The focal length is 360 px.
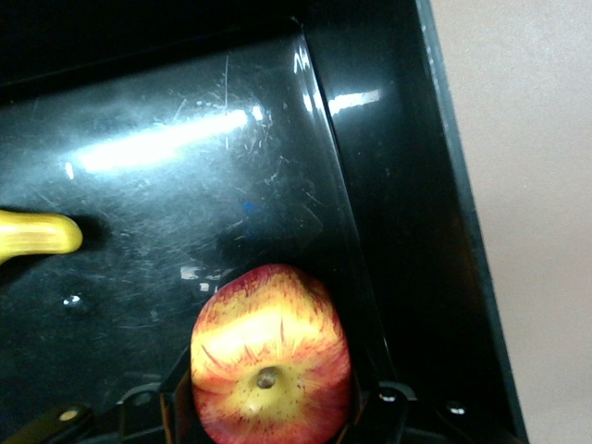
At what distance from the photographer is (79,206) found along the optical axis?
0.575ft

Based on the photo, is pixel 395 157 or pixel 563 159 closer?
pixel 395 157

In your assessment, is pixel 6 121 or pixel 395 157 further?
pixel 6 121

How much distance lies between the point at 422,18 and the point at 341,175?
104 millimetres

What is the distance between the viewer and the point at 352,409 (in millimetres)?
132

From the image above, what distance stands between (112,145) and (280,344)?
0.13 meters

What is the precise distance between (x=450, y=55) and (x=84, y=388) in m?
0.26

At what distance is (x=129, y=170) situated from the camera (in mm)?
176

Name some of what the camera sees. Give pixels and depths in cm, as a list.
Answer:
- apple [270,369]: 13.1 cm

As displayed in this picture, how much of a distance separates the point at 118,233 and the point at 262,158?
0.266 ft

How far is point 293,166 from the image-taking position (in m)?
0.18

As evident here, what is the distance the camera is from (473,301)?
10.2cm

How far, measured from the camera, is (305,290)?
14.0 centimetres

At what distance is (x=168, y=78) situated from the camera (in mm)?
174

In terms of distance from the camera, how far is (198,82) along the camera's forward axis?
6.91 inches

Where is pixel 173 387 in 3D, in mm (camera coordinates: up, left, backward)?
(-56, 44, -124)

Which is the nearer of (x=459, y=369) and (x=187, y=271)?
(x=459, y=369)

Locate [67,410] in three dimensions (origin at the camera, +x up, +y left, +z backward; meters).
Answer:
(-0.055, 0.069, -0.106)
